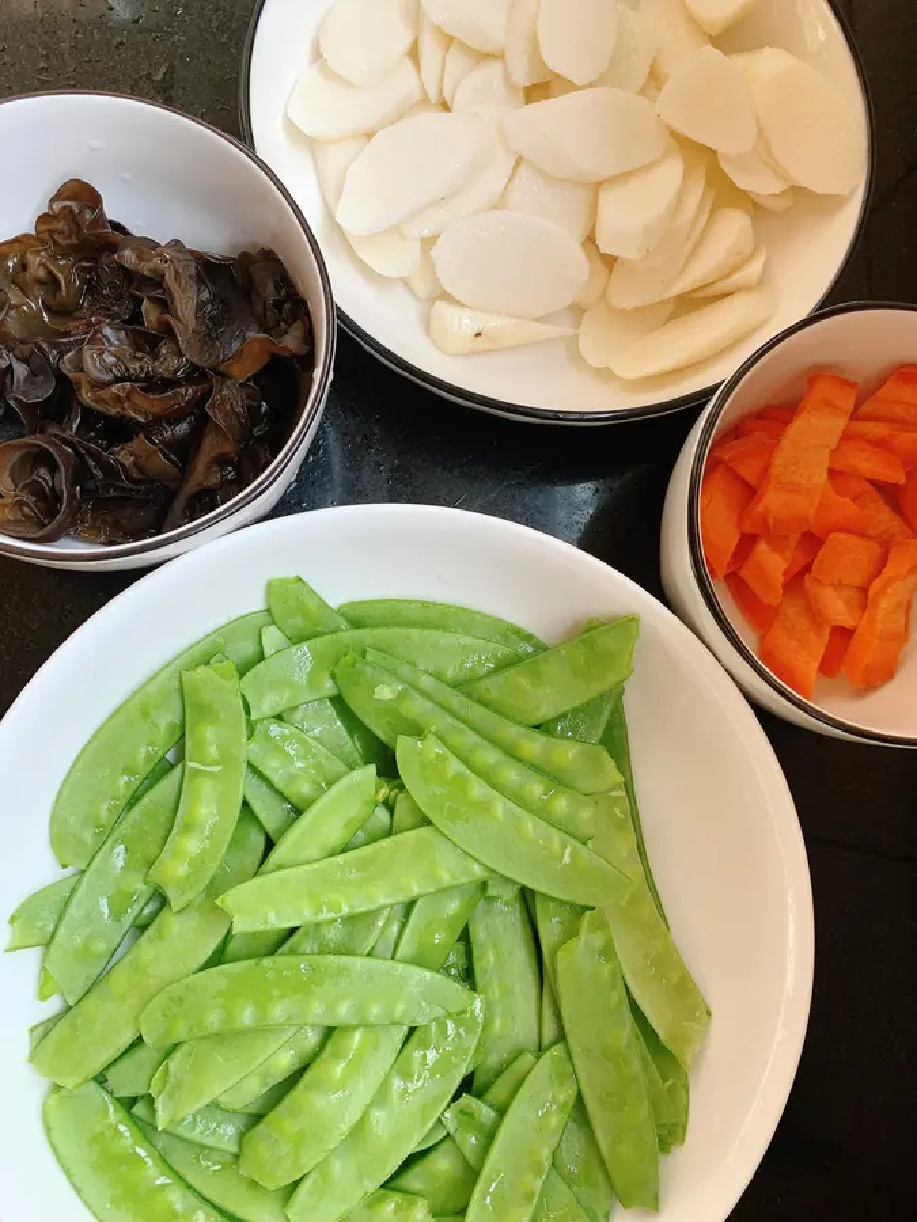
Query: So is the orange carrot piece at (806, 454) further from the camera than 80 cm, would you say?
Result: no
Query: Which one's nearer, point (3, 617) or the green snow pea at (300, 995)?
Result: the green snow pea at (300, 995)
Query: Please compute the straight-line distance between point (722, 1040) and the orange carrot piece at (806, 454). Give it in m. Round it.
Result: 0.15 m
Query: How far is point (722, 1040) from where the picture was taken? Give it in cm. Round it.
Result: 35 cm
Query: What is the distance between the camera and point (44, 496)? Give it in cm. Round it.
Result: 35 cm
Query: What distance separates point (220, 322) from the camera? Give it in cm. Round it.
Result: 35 cm
